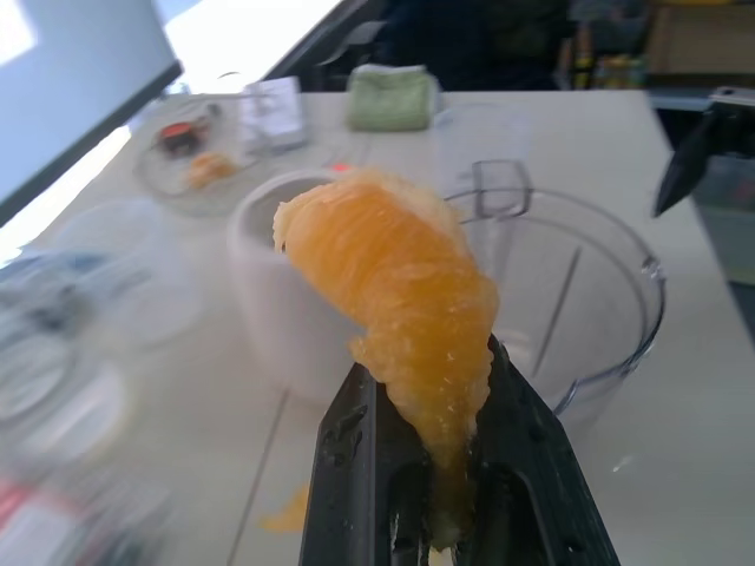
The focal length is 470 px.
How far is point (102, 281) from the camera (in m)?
0.428
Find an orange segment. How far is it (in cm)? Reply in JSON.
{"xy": [375, 242], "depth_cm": 7.1}
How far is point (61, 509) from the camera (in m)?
0.301
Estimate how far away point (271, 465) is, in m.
0.353
